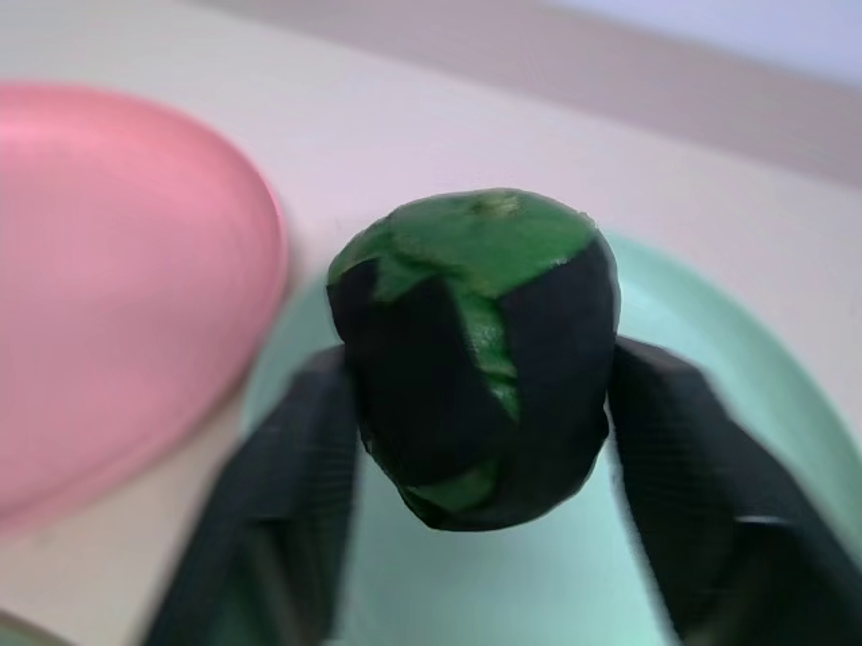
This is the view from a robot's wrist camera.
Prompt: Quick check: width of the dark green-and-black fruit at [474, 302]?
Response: 4.3 cm

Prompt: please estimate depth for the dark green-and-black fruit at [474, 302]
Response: 7.3 cm

